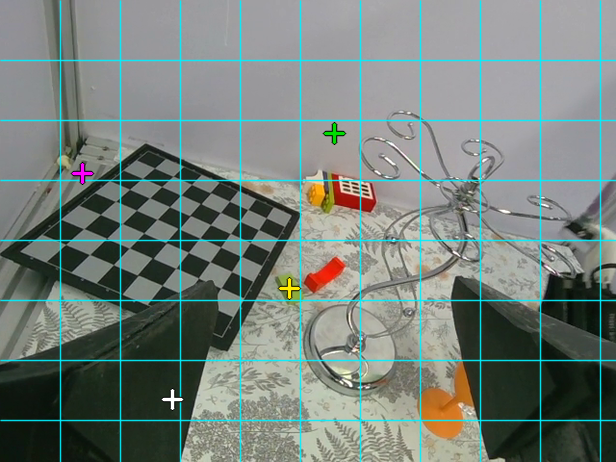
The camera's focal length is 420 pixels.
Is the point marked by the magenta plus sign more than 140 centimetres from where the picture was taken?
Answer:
no
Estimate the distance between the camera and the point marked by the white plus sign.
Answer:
around 11.1 centimetres
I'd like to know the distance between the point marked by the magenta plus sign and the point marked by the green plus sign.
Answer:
around 45.7 centimetres
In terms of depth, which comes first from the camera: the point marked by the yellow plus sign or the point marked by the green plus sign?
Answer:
the point marked by the yellow plus sign
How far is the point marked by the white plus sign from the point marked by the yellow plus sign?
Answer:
around 55.4 centimetres
